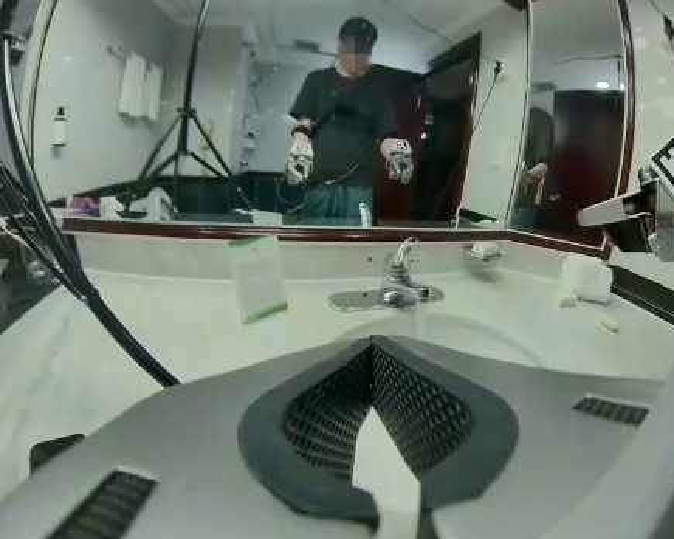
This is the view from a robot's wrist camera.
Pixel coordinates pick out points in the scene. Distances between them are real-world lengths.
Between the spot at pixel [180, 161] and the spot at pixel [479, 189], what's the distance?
1.387 metres
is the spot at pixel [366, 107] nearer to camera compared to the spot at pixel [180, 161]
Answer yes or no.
no
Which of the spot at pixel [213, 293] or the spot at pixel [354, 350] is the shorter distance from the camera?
the spot at pixel [354, 350]
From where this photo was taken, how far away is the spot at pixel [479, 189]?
1.047 metres
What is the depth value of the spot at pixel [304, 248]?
0.525 metres
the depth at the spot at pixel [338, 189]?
1.168 metres
